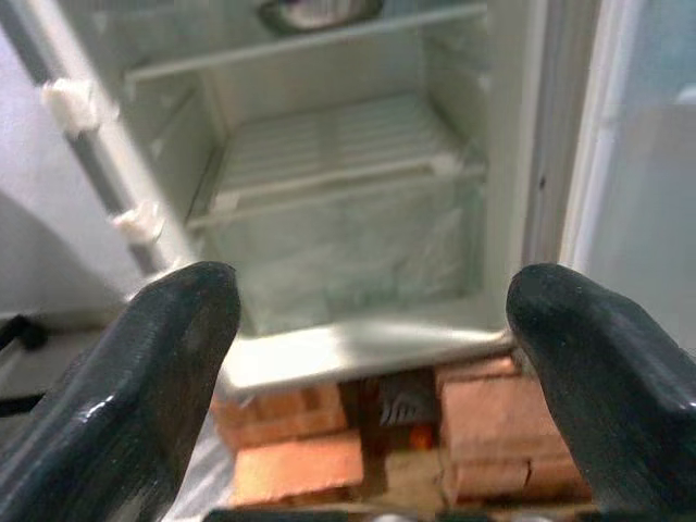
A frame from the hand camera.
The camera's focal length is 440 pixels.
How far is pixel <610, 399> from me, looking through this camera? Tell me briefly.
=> Pixel <610, 399> lies at roughly 68 millimeters from the camera.
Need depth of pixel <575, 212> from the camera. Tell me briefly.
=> The range from the camera to pixel <575, 212> is 357 millimeters.
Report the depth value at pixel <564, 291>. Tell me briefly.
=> The depth at pixel <564, 291> is 81 millimeters.
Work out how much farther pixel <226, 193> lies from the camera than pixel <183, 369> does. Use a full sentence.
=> Taking pixel <183, 369> as the reference, pixel <226, 193> is farther away by 485 millimeters.
